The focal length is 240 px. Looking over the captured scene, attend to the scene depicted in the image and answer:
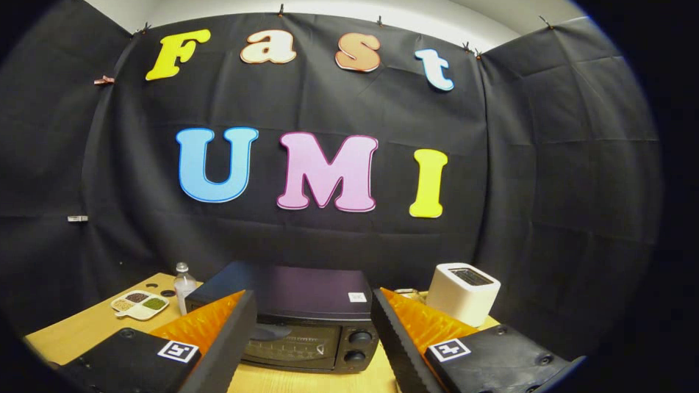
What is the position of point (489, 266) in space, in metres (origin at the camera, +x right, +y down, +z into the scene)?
(0.709, 0.388, 1.001)

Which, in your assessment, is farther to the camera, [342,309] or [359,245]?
[359,245]

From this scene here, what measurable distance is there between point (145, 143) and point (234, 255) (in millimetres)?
626

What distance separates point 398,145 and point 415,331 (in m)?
0.903

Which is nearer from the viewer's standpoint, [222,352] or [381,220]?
[222,352]

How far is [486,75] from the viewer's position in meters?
1.010

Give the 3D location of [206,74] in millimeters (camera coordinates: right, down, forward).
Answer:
(-556, -578, 731)

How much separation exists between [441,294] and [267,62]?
1.125 meters

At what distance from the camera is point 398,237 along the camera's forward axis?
3.015 feet

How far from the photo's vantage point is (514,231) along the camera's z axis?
98.0cm

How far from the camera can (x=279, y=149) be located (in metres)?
0.825

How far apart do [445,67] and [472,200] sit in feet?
2.498

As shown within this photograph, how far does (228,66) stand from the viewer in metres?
0.755

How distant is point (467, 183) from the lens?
1.002 meters

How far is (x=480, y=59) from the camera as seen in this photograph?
1.017 m

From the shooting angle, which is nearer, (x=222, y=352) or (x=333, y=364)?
(x=222, y=352)

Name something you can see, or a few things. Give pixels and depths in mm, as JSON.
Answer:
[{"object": "toaster oven", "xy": [292, 321], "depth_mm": 292}]

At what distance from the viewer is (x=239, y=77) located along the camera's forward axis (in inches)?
30.54
